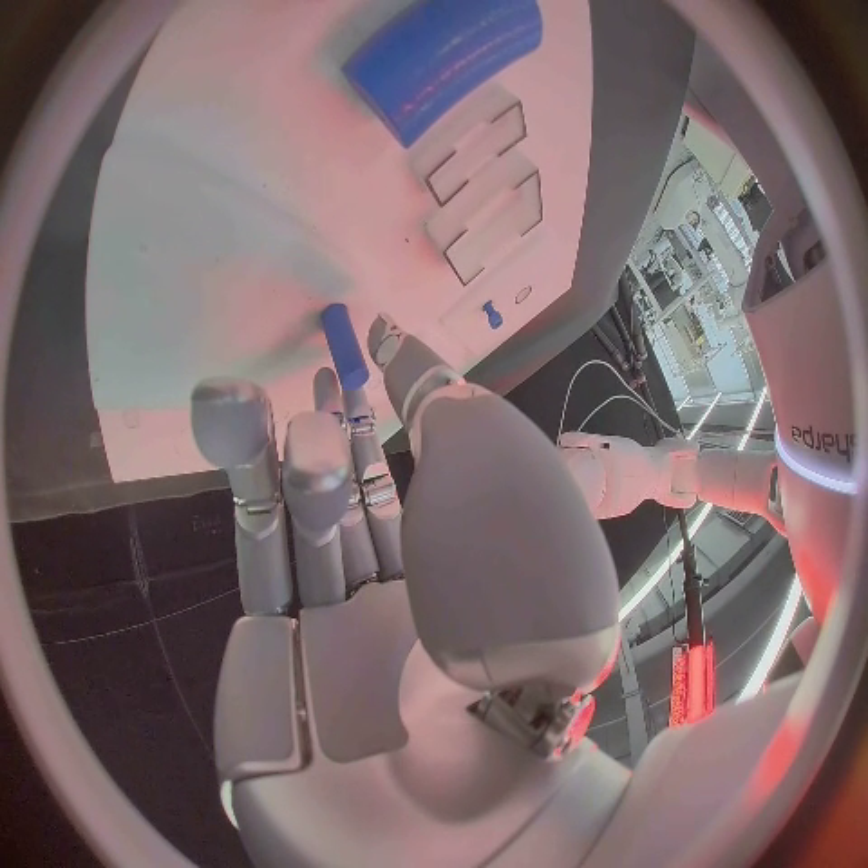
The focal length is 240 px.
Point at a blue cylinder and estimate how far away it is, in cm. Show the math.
Location: (351, 366)
Edges: (330, 306), (357, 387)
Size in the image = sqrt((357 - 330)^2 + (387 - 306)^2) = 85 px
Physical size ≈ 4.2 cm
Distance from the camera = focal length * physical size / size in the image = 240 * 4.2 / 85 = 11.9 cm
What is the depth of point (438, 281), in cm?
16.8
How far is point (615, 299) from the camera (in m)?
0.511
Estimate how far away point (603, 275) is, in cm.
31.5
